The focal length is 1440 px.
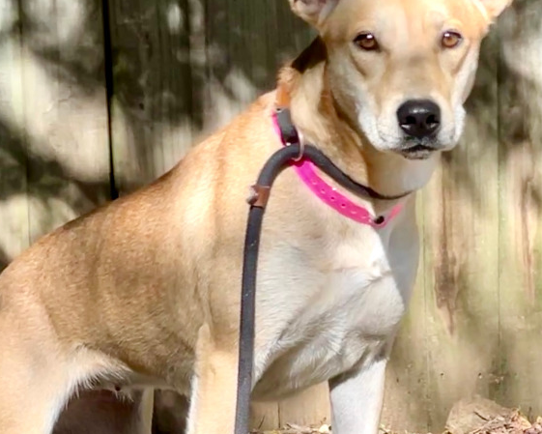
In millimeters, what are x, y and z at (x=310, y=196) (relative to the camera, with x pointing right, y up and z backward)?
(109, 56, -3947)

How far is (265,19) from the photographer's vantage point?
243 inches

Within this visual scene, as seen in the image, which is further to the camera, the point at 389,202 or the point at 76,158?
the point at 76,158

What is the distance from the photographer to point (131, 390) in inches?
178

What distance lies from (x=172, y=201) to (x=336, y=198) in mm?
559

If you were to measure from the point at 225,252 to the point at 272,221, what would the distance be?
0.16 m

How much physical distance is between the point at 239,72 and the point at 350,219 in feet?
7.78

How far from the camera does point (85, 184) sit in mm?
6112

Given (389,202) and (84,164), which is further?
(84,164)

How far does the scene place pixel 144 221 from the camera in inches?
170

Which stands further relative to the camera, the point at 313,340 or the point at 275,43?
the point at 275,43

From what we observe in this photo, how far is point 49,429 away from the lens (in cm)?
420

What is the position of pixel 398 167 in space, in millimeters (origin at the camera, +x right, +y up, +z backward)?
(352, 136, -3966)

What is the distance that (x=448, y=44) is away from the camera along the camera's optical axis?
3.93 m

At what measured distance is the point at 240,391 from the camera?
3.79 m

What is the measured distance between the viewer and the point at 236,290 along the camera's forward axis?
3865 millimetres

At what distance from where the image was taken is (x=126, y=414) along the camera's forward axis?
4608 millimetres

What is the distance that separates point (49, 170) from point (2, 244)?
1.21 ft

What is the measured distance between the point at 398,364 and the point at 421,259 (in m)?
0.49

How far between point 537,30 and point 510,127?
17.2 inches

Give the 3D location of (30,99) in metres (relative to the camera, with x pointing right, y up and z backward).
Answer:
(-1.00, 0.49, -6.05)
